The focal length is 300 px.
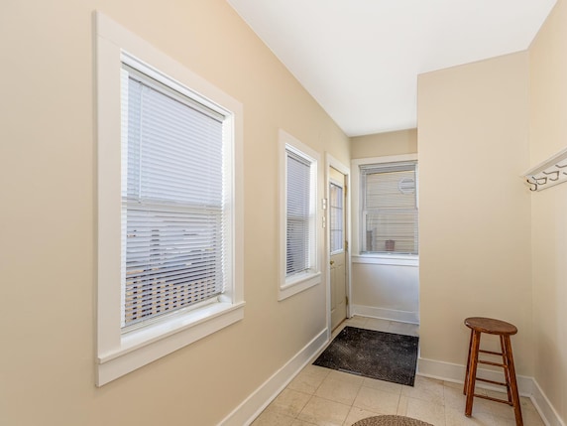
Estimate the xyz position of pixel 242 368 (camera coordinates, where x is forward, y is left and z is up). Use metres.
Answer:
(2.06, 0.28, -1.05)

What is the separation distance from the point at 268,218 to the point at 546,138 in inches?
83.0

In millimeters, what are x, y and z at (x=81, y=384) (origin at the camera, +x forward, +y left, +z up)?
(1120, 738, -628)

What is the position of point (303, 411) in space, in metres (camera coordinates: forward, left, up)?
(2.26, -0.15, -1.47)

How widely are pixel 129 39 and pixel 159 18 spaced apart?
0.81 ft

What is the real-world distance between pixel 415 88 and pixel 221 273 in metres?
2.70

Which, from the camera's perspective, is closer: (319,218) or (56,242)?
(56,242)

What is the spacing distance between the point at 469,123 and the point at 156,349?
2.95 metres

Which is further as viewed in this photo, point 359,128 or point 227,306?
point 359,128

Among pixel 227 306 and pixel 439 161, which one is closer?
pixel 227 306

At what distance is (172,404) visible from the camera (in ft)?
4.95

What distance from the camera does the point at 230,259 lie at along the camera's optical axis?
1984 mm

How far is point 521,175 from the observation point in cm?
241

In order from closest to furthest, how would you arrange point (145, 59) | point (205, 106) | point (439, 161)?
point (145, 59), point (205, 106), point (439, 161)

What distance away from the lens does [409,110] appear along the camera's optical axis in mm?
3737

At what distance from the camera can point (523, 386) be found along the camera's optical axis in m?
2.44

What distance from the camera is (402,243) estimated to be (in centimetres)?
451

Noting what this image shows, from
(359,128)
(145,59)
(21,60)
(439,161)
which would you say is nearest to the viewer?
(21,60)

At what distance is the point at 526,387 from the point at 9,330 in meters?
3.34

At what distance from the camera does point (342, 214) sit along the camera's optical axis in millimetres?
4560

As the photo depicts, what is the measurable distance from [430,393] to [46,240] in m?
2.85

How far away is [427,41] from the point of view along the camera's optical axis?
7.72ft

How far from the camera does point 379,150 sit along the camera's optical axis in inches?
181
